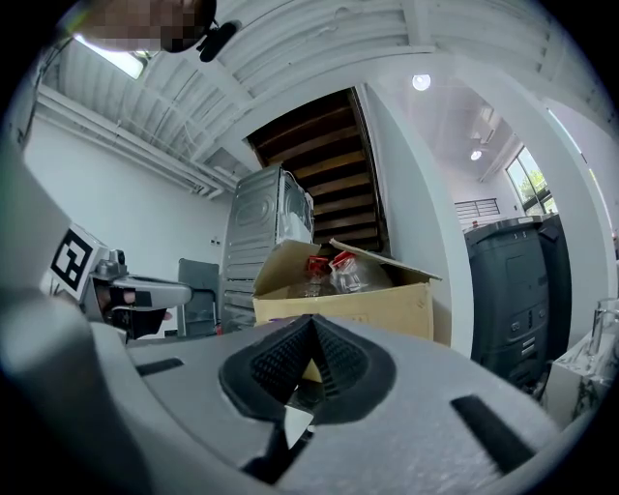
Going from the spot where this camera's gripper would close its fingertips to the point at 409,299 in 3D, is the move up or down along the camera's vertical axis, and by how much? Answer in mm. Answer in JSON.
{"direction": "down", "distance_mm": 63}

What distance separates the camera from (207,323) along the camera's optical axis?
1689 millimetres

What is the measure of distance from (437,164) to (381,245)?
1750 mm

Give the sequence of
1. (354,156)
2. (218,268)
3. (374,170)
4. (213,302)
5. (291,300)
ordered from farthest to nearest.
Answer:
(218,268) > (213,302) > (374,170) > (354,156) > (291,300)

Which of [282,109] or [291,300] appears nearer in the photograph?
[291,300]

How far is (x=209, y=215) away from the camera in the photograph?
2232mm

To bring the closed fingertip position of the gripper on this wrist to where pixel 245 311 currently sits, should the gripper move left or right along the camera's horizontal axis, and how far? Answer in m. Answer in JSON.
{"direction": "left", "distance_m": 0.396}

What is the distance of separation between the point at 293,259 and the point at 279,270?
0.09 m

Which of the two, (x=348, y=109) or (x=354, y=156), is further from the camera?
(x=354, y=156)

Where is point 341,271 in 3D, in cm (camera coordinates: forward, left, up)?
(61.0, -13.2, -11.7)

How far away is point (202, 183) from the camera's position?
5.991 feet

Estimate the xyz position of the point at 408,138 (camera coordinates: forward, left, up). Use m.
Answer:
(0.562, -0.494, 0.533)

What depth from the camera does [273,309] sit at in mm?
419

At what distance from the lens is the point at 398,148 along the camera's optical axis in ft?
2.36

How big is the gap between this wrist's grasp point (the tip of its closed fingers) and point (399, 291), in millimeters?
257

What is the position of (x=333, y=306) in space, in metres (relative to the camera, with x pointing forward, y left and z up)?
(0.331, -0.053, -0.151)

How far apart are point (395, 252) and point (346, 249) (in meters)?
1.75

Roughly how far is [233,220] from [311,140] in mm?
1232

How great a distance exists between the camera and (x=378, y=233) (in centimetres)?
198.2

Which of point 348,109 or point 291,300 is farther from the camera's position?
point 348,109

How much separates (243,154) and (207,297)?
6.697ft

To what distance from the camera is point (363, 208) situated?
74.24 inches

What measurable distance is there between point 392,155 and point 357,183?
688 mm

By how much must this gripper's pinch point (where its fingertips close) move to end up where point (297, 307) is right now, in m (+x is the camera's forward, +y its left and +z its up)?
(0.271, 0.030, -0.122)

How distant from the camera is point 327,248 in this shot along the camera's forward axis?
2355 millimetres

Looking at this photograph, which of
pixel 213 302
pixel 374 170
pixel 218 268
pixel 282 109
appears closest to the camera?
pixel 282 109

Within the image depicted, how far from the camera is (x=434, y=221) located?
48.9cm
